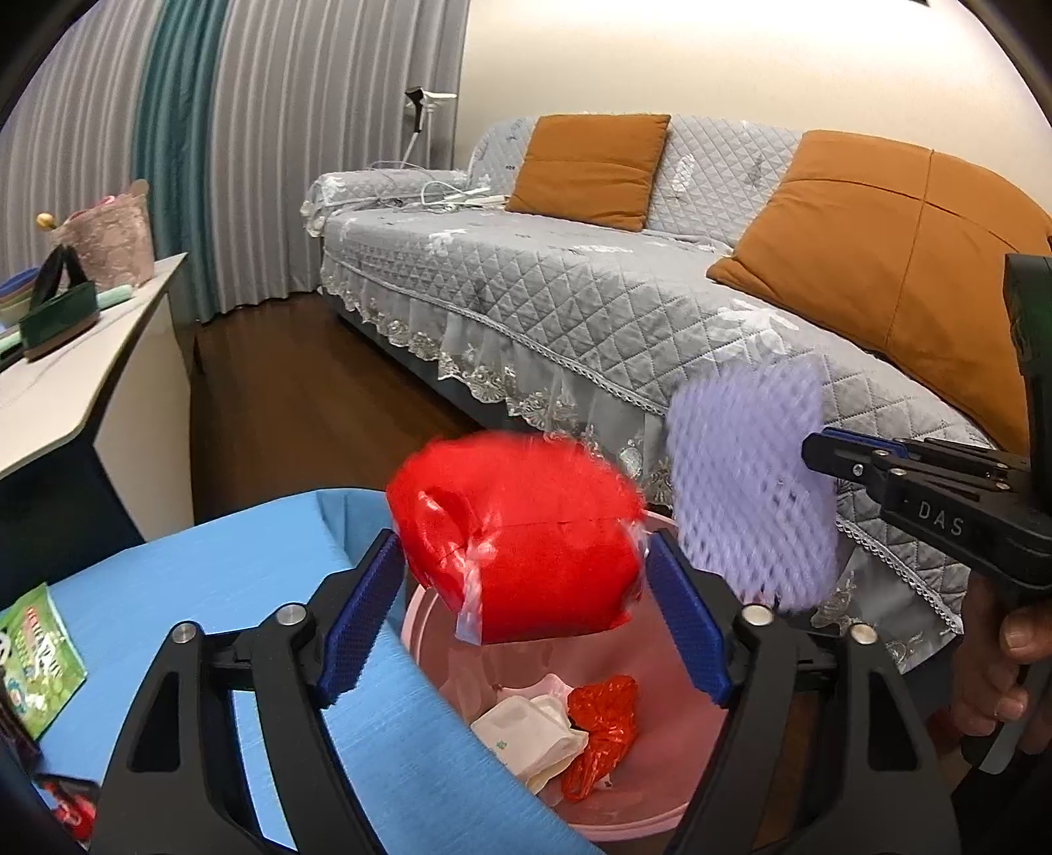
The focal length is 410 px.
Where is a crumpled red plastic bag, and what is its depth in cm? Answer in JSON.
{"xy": [538, 579], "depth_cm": 9.7}
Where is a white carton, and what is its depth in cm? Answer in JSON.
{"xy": [526, 729], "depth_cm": 34.0}
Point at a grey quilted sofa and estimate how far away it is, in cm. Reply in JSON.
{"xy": [592, 316], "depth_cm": 49.1}
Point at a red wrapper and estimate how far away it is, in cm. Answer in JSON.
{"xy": [605, 717], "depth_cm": 32.3}
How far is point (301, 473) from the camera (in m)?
0.712
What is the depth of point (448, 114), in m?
1.689
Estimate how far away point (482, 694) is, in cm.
36.9
